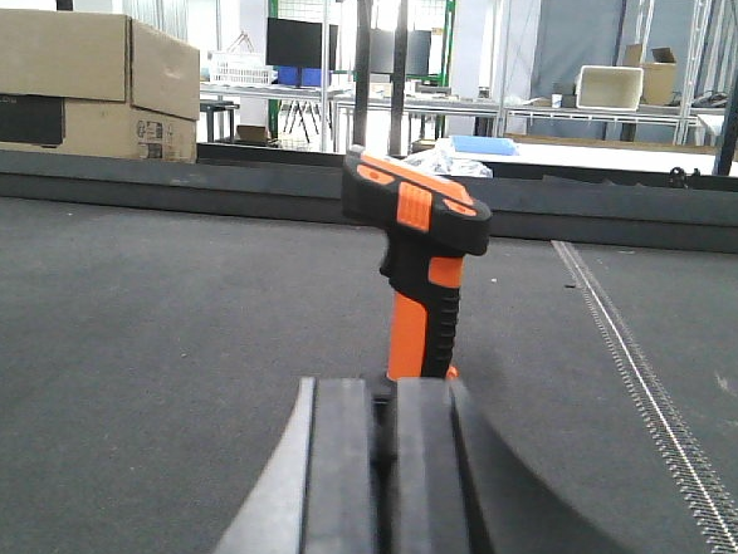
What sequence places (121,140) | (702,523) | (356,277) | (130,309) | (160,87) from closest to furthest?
(702,523)
(130,309)
(356,277)
(121,140)
(160,87)

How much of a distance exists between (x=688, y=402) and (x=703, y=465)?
8.6 cm

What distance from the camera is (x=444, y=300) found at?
0.416 m

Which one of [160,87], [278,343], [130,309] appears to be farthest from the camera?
[160,87]

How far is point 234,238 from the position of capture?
87.5cm

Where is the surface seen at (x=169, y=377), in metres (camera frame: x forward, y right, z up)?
(0.496, -0.157, -0.079)

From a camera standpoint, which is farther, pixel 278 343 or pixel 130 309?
pixel 130 309

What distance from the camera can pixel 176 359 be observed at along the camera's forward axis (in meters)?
0.527

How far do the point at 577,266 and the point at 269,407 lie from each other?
0.498 m

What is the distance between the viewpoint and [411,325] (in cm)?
42.2

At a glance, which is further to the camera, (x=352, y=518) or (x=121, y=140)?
(x=121, y=140)

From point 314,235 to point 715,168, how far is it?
5.171 ft

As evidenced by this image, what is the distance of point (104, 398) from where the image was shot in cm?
46.5

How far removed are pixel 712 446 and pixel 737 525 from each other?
0.274 feet

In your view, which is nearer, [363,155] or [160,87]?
[363,155]

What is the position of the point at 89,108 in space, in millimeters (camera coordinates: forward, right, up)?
(1008, -450, 272)

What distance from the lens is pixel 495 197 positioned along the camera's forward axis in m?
0.920

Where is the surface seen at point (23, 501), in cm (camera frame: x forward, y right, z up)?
(35.7, -19.3, -12.6)

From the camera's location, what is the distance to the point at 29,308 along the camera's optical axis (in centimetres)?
61.9

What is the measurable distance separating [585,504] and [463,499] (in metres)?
0.326

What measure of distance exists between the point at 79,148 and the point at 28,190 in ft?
0.357

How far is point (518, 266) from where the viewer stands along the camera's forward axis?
0.795 meters

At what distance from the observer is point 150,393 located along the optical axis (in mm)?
473
